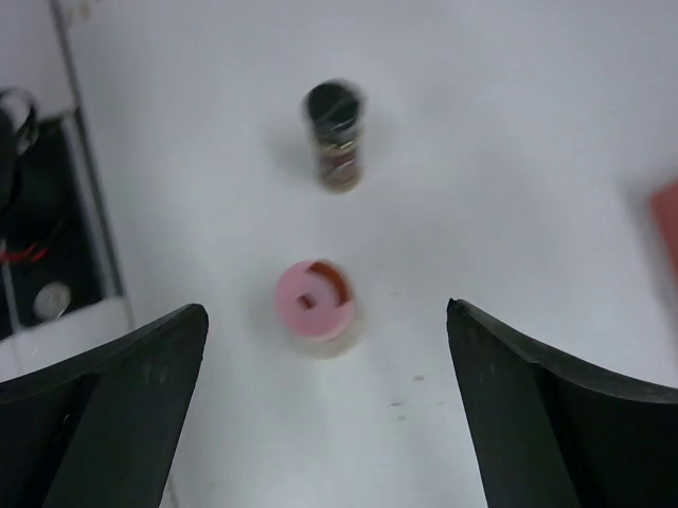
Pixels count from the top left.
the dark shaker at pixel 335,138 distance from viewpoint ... 30.0cm
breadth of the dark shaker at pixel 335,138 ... 3.7cm
